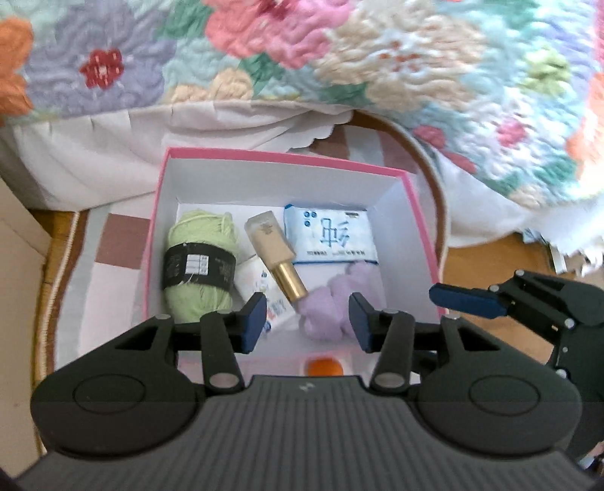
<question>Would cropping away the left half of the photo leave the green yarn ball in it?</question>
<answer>no</answer>
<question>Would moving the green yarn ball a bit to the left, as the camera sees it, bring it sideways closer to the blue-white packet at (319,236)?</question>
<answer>no</answer>
